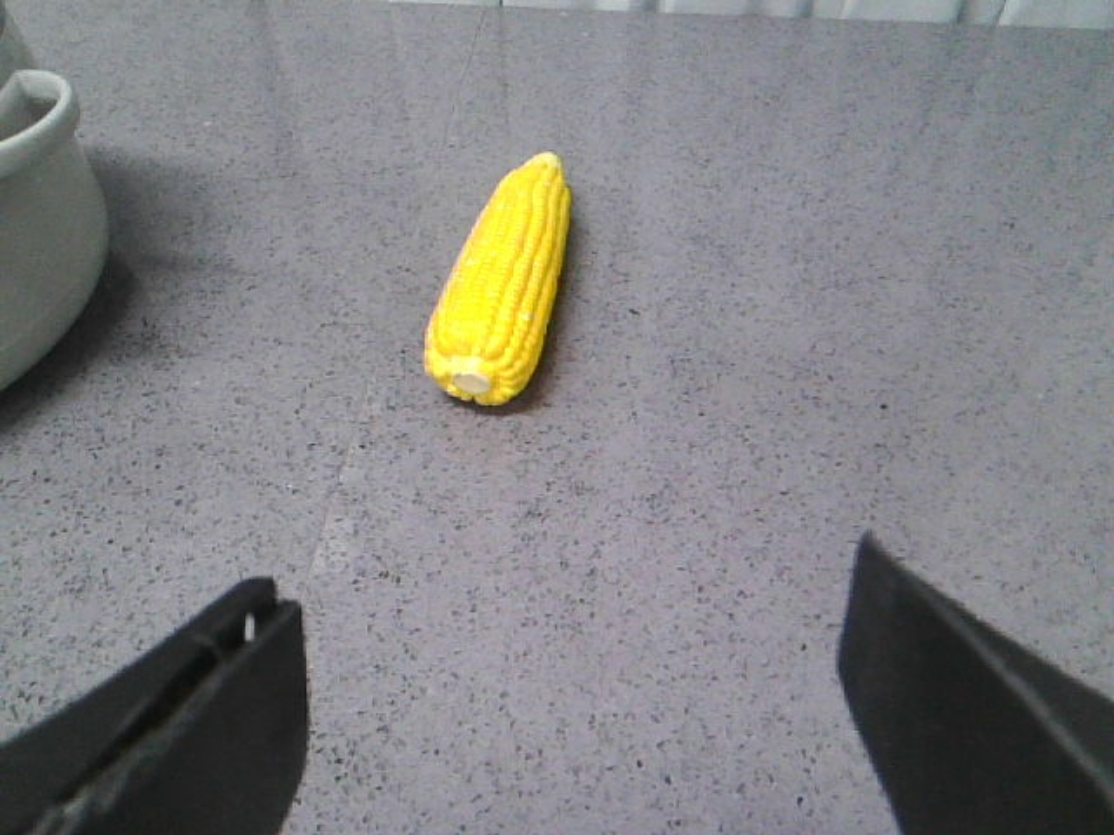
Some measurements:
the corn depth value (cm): 36
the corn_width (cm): 5
